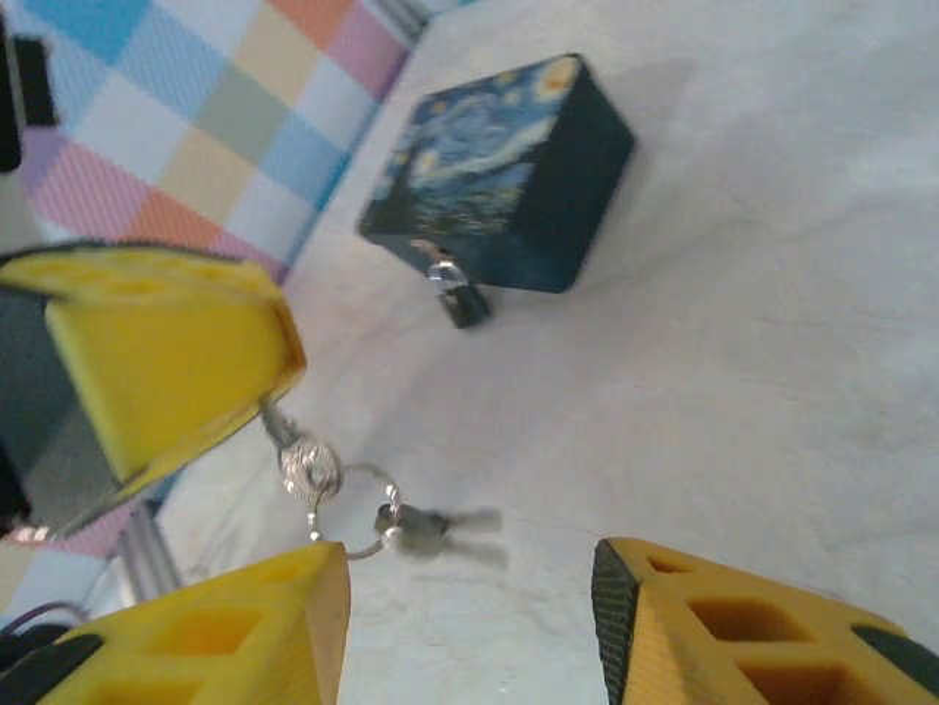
please estimate depth for the padlock near (461, 300) about 40.4 cm
What would the padlock near (461, 300) measure tip to tip? about 5.3 cm
